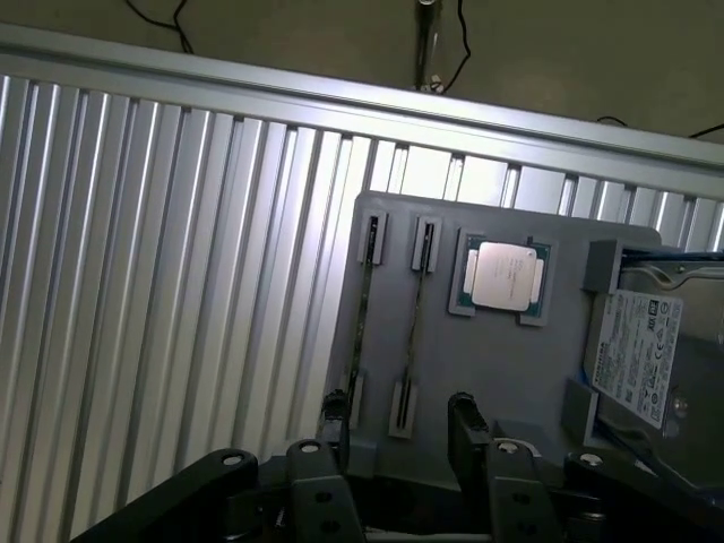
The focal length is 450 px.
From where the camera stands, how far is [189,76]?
1.056 feet

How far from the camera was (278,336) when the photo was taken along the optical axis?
1.060 feet

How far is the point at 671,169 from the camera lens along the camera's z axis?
29.9 centimetres

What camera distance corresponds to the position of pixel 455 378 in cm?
30.6

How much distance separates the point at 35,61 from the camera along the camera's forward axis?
329 mm

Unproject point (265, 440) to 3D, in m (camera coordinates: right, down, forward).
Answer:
(-0.071, 0.121, 0.328)

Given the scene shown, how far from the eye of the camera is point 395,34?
3.760ft

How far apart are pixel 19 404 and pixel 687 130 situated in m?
1.377

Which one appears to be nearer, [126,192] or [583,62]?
[126,192]

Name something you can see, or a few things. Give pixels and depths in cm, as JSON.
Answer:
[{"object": "silver CPU", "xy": [502, 275], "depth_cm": 28.8}, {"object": "white label", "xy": [649, 352], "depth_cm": 22.0}, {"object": "grey tray", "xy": [498, 373], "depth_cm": 30.4}]

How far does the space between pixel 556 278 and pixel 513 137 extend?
10.2 centimetres

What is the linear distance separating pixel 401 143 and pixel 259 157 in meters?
0.102

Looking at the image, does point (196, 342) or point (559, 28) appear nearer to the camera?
point (196, 342)

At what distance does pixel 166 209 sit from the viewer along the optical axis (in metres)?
0.328

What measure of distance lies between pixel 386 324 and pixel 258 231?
0.114 metres

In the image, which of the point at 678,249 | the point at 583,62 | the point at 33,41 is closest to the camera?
the point at 678,249

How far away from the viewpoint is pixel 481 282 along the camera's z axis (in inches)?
11.38

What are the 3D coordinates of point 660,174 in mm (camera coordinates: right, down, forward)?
(203, -69, 299)
